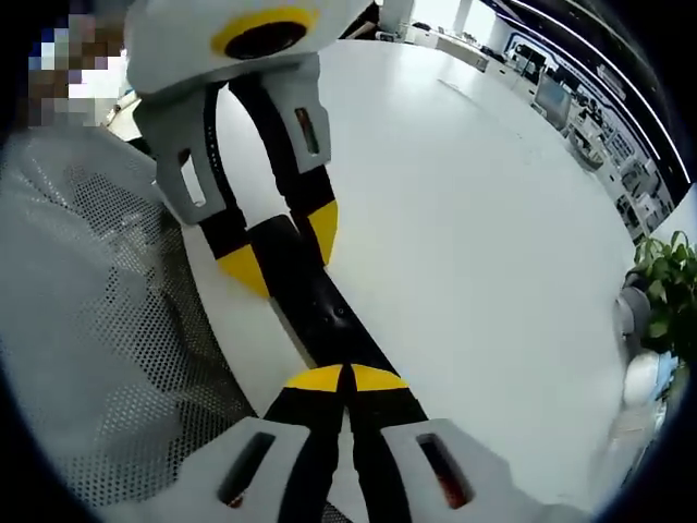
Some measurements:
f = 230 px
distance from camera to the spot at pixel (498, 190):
9 inches
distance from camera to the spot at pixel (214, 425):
4 inches
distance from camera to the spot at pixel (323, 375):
4 inches
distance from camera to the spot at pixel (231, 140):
9 inches
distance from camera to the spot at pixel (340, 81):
13 inches
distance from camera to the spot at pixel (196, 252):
6 inches
